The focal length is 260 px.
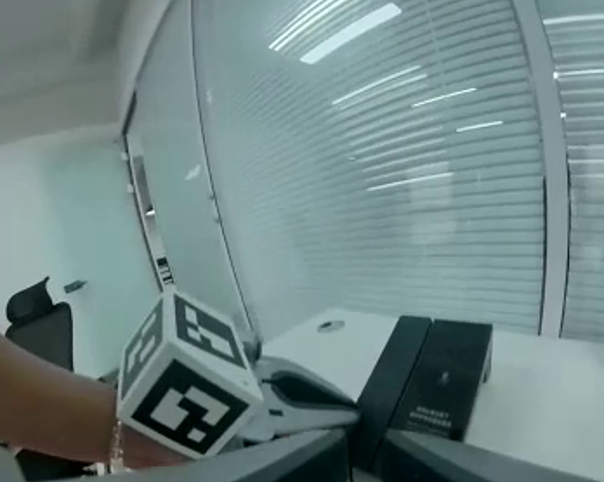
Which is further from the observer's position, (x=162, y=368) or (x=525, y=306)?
(x=525, y=306)

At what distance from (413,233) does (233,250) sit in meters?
0.803

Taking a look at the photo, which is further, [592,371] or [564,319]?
[564,319]

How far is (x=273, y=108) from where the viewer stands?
0.778 metres

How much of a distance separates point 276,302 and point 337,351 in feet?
1.730

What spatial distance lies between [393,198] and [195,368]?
0.510 meters

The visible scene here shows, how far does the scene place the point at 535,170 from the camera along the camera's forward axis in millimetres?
327

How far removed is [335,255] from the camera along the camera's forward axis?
70.0 cm

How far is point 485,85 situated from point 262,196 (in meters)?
0.683

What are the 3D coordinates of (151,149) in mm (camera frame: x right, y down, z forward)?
(-1024, -639, 1791)

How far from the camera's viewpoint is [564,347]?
0.823 ft

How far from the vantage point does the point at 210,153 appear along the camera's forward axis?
1.113 metres

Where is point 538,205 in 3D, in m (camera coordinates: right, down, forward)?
(0.378, -0.083, 0.329)

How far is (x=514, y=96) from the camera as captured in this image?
13.15 inches

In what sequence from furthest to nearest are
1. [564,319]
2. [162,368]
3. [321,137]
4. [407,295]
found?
[321,137], [407,295], [564,319], [162,368]

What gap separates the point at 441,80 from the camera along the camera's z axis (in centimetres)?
42.4

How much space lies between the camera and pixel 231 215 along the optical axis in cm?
108.2

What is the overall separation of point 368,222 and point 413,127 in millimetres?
228

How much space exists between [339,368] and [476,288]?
0.312 metres

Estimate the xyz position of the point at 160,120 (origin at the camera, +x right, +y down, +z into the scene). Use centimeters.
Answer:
(-85.1, -73.1, 155.7)

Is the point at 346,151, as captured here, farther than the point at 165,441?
Yes

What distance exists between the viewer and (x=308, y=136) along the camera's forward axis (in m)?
0.695

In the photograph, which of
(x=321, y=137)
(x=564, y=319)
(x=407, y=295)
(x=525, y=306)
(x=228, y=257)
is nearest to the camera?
(x=564, y=319)
